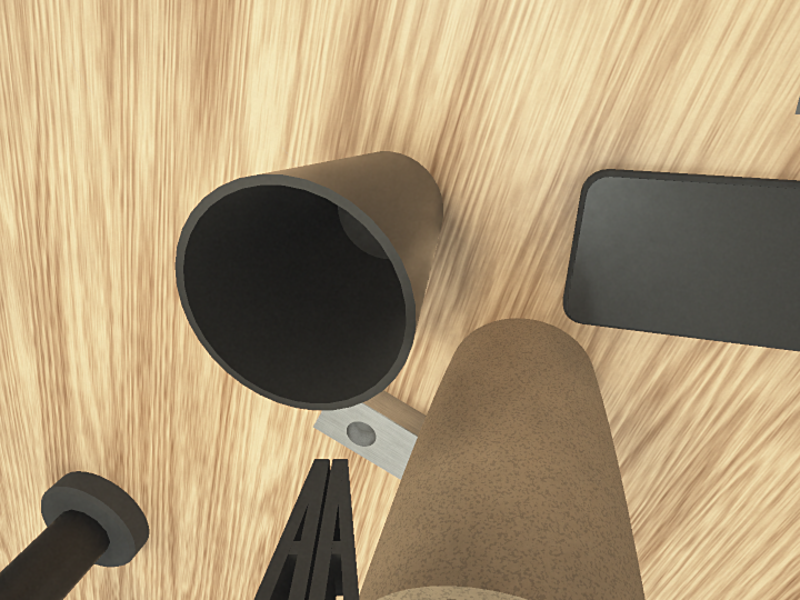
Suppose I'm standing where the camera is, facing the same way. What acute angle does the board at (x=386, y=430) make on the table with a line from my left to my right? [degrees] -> 28 degrees
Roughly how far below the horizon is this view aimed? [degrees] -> 60 degrees
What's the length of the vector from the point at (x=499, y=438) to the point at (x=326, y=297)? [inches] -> 3.8 inches
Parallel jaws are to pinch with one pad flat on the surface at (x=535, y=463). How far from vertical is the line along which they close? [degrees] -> 89 degrees
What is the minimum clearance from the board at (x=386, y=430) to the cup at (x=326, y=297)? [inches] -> 2.8 inches
